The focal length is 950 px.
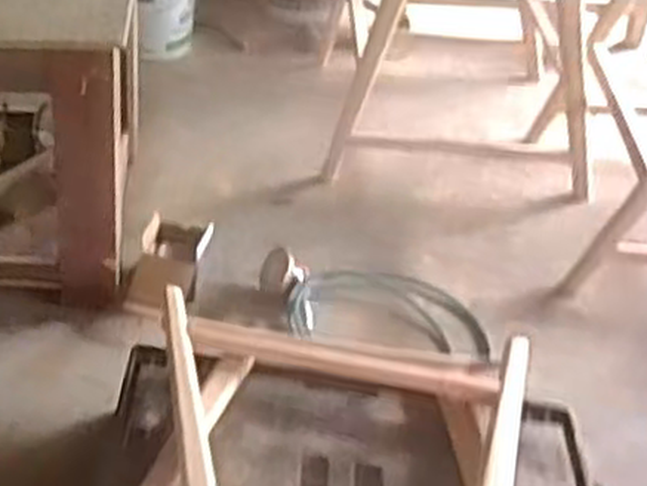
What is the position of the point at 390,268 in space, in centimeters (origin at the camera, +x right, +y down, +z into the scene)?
(13.7, 5.5, 239.9)

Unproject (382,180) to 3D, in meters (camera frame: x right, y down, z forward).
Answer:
(0.135, -0.167, 2.592)

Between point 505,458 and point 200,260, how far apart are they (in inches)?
29.24

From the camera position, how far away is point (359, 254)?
240.2 centimetres

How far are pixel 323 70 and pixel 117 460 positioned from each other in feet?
5.212

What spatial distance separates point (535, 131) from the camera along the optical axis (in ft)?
9.381

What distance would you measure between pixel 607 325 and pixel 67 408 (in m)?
1.217

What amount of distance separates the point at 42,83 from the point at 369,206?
1.043 m

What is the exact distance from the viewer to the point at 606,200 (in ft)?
8.406

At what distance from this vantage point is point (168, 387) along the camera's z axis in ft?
5.773

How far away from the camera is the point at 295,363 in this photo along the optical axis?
6.187 feet

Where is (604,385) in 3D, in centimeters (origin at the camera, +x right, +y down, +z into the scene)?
(53.9, 28.1, 224.2)

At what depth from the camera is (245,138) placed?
2.632 m

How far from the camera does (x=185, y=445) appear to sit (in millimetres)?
1656

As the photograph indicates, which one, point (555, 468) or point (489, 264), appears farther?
point (489, 264)

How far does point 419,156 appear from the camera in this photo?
2.642m

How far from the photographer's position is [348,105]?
243.3 centimetres

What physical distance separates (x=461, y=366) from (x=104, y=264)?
72.3 cm

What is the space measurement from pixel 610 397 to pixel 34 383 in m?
1.175
